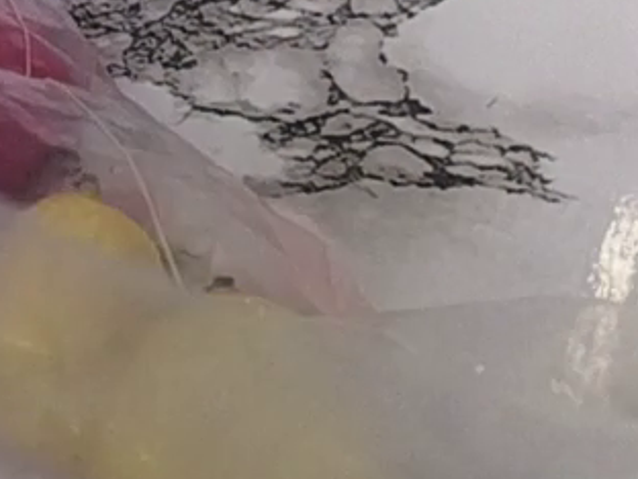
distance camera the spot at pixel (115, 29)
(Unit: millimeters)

~193 mm.

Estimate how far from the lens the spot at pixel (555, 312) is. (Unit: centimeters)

~13.5 cm.

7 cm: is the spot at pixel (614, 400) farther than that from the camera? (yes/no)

Yes.

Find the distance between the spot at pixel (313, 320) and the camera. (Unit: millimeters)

~144 mm.

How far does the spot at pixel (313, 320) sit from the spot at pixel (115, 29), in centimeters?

~10.8 cm.

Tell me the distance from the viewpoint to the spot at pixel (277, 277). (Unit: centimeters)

~14.9 cm.

